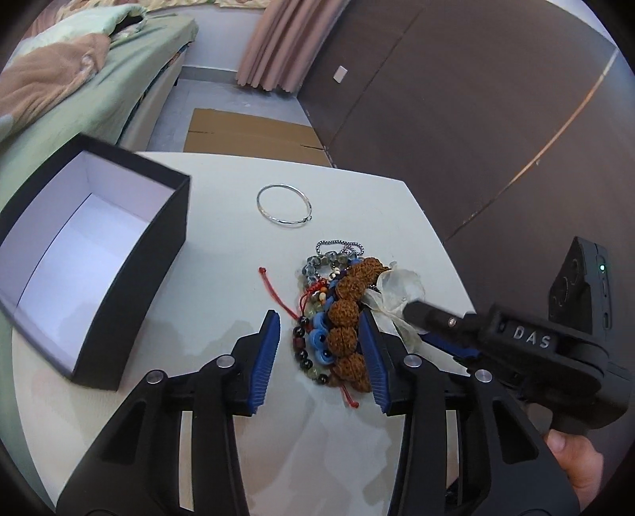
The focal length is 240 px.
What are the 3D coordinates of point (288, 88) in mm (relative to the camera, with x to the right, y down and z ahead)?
(-191, -1103, 1342)

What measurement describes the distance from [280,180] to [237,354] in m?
0.189

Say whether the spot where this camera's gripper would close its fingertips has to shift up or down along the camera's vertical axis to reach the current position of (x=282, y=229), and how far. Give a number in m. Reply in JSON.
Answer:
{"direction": "up", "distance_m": 0.056}

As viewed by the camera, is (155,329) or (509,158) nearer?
(155,329)

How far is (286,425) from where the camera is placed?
120mm

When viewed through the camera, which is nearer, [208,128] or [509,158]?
[509,158]

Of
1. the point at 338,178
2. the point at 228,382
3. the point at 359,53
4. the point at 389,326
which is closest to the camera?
the point at 228,382

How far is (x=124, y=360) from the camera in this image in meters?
0.094

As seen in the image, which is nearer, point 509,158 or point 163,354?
point 163,354

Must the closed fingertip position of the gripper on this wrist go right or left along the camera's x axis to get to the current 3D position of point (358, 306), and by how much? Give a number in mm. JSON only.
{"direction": "right", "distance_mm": 27}

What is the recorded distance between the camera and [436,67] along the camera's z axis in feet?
1.907

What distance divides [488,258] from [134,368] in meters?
0.702

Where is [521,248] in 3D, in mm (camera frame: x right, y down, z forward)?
(500, -17, 444)

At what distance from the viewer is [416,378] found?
0.065 metres

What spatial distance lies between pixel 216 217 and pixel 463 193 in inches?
25.75

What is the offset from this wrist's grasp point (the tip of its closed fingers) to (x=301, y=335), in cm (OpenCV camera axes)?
(-1.0, 1.6, 1.8)

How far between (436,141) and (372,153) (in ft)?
0.993

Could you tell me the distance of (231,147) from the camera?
0.913m

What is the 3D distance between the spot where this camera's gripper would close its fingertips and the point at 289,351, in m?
0.038

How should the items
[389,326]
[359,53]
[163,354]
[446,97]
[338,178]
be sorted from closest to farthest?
1. [163,354]
2. [389,326]
3. [338,178]
4. [446,97]
5. [359,53]

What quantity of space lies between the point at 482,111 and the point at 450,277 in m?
0.576

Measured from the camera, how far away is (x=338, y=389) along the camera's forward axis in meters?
0.147

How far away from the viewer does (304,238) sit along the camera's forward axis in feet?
0.677

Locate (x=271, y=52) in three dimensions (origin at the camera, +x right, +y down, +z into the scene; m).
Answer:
(-0.268, -1.182, 1.043)

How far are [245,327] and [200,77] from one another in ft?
5.620

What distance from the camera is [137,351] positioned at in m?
0.104

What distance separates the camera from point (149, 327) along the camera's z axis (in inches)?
4.55
